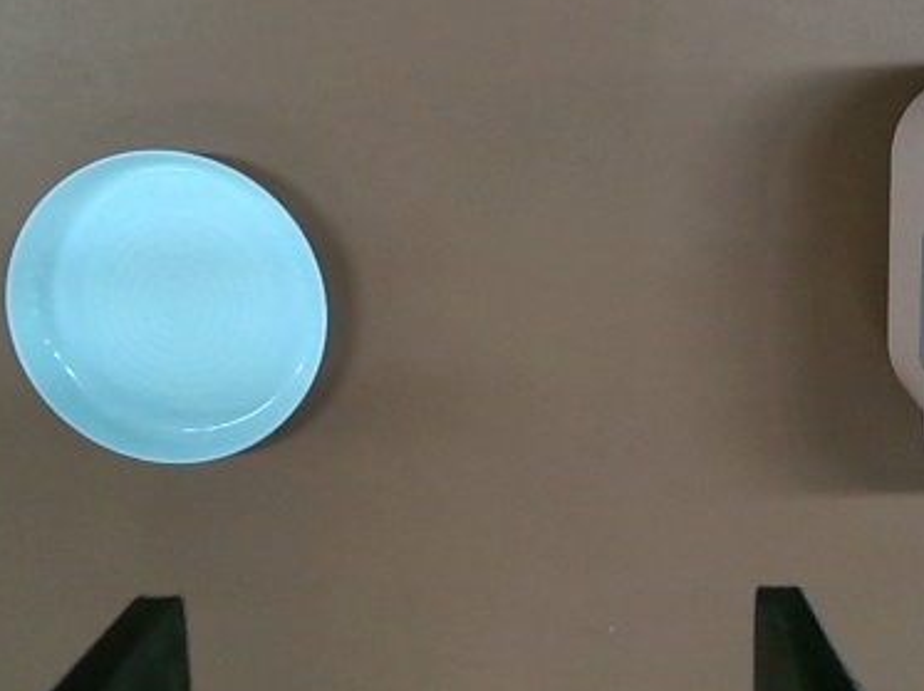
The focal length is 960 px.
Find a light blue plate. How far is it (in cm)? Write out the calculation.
Pixel: (164, 281)
Opposite edges: (8, 307), (325, 307)
Apparent span = 325 − 8 = 317 px
Actual span ≈ 18.5 cm
Distance from the camera = focal length × actual span ÷ apparent span = 960 × 18.5 ÷ 317 = 56.0 cm
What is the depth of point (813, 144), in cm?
54.8
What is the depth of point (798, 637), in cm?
13.0
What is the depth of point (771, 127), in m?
0.55
